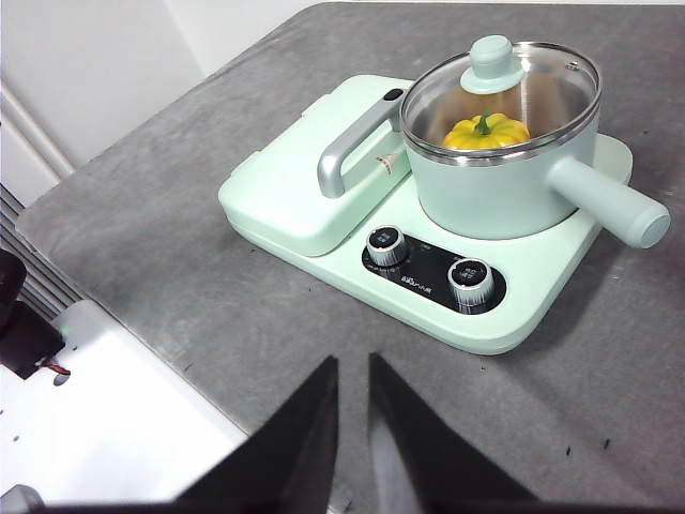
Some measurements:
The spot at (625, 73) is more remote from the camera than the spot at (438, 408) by 22 centimeters.
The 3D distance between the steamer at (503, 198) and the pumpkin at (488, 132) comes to 8 centimeters.
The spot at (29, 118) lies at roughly 131 centimeters from the camera.
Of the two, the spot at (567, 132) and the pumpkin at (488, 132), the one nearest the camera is the spot at (567, 132).
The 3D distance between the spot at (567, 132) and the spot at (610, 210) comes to 7 centimeters.
